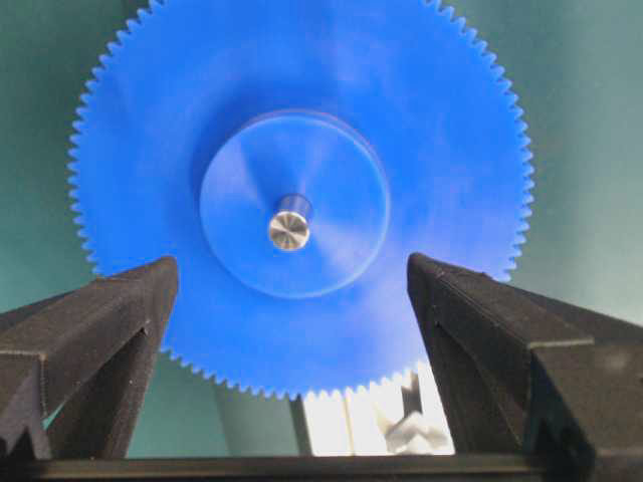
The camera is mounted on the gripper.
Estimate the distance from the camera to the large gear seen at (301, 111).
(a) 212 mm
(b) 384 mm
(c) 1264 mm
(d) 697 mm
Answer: (a)
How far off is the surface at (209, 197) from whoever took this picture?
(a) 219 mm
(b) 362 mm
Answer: (a)
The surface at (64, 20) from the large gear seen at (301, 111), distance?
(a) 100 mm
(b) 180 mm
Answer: (a)
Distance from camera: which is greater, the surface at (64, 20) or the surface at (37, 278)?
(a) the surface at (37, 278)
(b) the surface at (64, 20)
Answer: (a)
